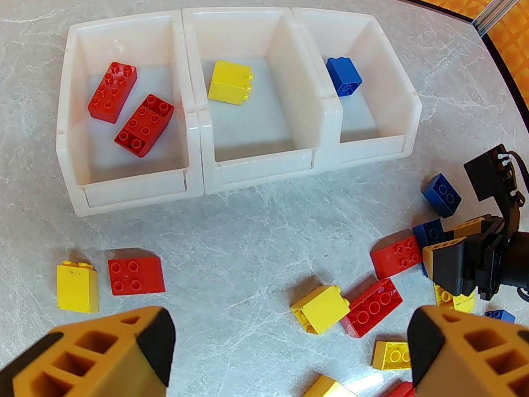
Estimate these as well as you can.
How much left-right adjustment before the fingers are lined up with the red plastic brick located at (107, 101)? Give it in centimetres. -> left by 16.2
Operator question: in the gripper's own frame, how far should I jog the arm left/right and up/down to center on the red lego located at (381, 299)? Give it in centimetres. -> right by 10.8; down by 17.5
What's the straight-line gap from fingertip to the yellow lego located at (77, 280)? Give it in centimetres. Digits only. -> 21.2
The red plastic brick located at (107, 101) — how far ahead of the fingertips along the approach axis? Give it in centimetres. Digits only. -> 23.3
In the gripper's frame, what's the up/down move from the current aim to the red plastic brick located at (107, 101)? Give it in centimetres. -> up by 0.2
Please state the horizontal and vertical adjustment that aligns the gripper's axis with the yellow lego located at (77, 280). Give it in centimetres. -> left by 16.1; down by 10.4
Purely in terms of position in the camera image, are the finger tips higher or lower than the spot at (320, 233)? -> lower
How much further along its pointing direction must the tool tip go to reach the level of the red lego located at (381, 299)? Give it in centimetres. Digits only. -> 13.3
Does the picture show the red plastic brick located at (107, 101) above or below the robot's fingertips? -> above
